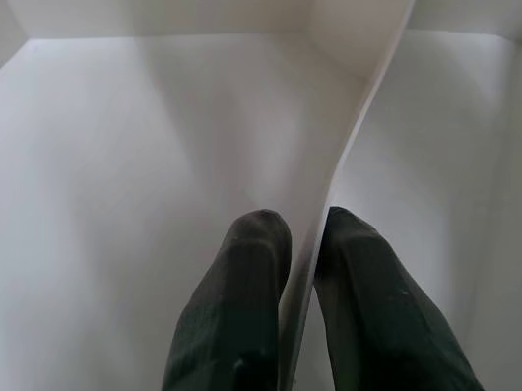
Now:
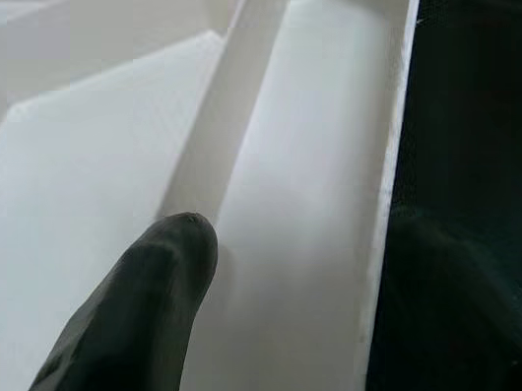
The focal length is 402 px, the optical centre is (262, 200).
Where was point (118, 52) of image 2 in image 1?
[15, 21]
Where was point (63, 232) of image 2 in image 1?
out of view
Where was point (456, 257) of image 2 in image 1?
on the gripper
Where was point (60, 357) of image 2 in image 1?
on the gripper
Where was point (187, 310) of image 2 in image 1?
on the gripper
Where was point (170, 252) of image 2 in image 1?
on the gripper
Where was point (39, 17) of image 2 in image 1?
out of view
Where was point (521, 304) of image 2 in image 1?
on the gripper
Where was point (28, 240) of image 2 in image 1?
out of view
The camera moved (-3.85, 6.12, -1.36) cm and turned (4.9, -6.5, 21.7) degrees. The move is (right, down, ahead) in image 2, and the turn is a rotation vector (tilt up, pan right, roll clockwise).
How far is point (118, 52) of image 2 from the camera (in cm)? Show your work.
Match in image 1: (15, 21)
Lens distortion: small
With the camera's turn undone = (15, 21) rotated by (-4.9, 6.5, -21.7) degrees = (41, 156)
Shift in y = 156 - 52 = 104 px
Pixels from centre = 156 - 200 = -44 px
Depth = (focal length · move down - pixels from centre · move ahead) / shift = (402 · 6.12 - (-44) · (-1.36)) / 104 = (2460.24 - 59.84) / 104 = 2400.4 / 104 = 23.1 cm
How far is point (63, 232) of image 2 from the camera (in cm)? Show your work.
Match in image 1: out of view, so can't triangulate
Estimated depth ≈ 18.0 cm
